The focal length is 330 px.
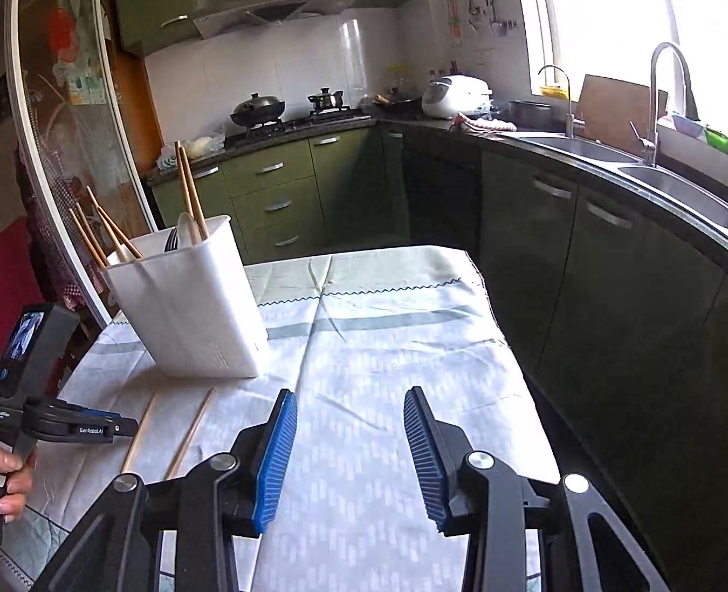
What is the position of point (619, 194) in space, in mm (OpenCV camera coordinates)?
(524, -216, 506)

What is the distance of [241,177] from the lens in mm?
1556

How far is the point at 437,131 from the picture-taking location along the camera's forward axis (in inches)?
44.11

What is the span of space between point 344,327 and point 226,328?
0.136 meters

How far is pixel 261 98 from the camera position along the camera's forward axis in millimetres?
1543

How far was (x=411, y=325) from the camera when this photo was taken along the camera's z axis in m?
0.361

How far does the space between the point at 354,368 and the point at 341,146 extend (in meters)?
1.572

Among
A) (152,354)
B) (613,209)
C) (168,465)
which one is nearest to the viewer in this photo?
(168,465)

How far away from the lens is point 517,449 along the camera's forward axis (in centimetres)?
22.2

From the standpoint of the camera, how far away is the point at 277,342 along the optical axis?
364 mm

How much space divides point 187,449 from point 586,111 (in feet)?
4.809

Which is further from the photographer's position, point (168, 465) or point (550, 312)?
point (550, 312)

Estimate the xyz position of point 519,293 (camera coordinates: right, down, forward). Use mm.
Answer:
(497, -13, 986)

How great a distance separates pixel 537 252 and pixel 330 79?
181.1cm

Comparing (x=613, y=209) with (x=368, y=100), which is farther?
(x=368, y=100)

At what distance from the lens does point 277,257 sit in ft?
6.160

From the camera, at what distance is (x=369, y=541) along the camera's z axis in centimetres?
18.1

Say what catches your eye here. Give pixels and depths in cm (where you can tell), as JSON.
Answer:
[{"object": "holder", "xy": [187, 308], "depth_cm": 26.6}, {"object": "table", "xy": [376, 341], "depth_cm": 34.7}, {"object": "sink", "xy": [673, 179]}, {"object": "white spoon", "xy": [186, 228], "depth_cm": 23.1}]
